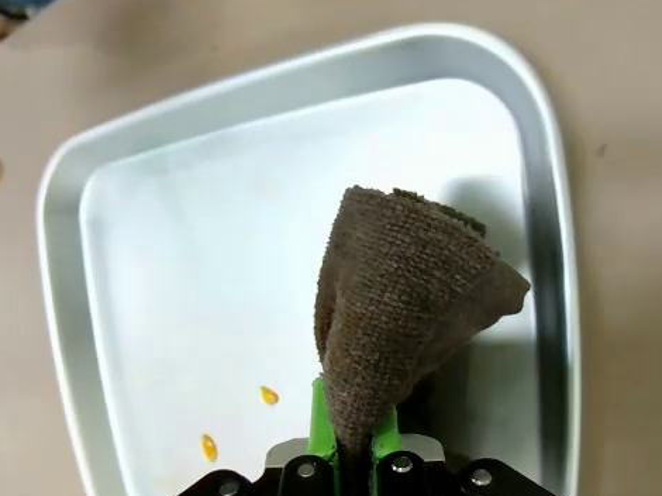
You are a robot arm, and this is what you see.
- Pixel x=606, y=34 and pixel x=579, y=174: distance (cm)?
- 5.9 cm
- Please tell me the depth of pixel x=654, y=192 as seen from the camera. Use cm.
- 17.0 cm
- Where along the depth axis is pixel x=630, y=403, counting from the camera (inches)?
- 7.0 in
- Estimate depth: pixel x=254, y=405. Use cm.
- 26.0 cm
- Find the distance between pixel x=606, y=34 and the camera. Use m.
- 0.173 m
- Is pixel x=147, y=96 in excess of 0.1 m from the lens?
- yes
